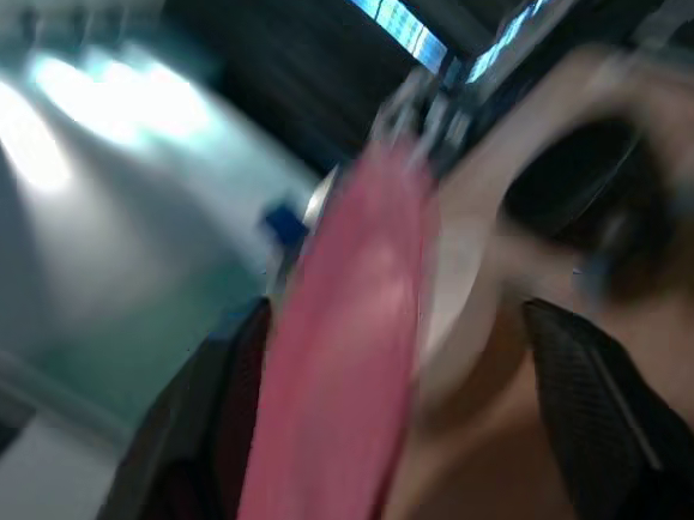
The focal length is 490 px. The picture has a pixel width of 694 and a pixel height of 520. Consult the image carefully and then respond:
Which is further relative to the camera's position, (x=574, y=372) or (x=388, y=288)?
(x=388, y=288)

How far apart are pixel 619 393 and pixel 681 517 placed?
16mm

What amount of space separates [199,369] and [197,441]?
0.049 ft

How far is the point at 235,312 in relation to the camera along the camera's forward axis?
0.319 ft

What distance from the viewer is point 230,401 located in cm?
7.7

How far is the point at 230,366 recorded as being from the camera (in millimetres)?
80

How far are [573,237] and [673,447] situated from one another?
19.0 cm

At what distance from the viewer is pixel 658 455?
6.5cm

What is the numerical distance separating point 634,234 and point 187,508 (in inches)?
9.47

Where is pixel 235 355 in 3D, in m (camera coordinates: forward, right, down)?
(0.083, -0.019, 0.016)

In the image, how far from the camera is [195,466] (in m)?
0.066

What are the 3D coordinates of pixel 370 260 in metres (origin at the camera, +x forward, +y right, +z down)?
(0.212, 0.010, 0.000)

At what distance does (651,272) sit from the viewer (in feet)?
0.821

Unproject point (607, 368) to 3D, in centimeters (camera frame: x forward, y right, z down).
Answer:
(7.7, 4.1, 1.7)

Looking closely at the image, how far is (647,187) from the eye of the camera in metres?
0.231

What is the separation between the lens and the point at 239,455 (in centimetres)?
8.1

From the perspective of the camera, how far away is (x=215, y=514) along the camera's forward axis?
71mm

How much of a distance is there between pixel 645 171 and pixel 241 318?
0.706 feet

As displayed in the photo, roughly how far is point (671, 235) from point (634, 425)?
22.7cm

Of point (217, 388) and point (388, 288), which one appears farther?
point (388, 288)

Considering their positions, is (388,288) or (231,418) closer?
(231,418)
